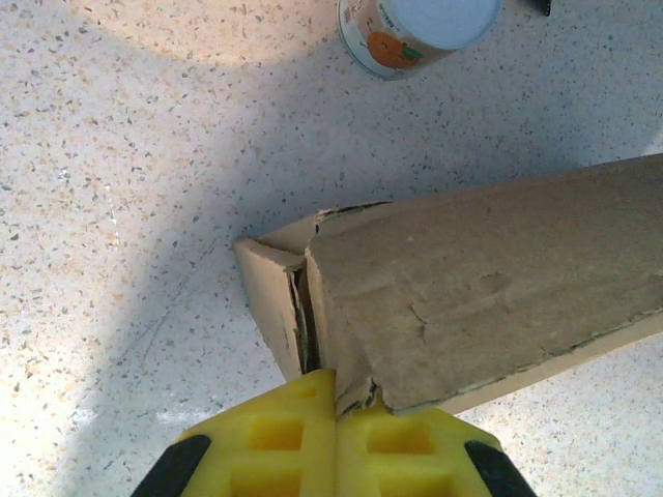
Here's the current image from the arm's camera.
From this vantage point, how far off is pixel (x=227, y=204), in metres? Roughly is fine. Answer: 0.24 metres
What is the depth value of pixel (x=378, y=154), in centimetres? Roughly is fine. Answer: 27 centimetres
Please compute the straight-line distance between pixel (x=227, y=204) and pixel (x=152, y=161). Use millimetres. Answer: 48 millimetres
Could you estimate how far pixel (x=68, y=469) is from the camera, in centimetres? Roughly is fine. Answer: 23 centimetres
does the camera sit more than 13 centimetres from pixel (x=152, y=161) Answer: yep
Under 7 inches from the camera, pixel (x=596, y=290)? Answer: yep
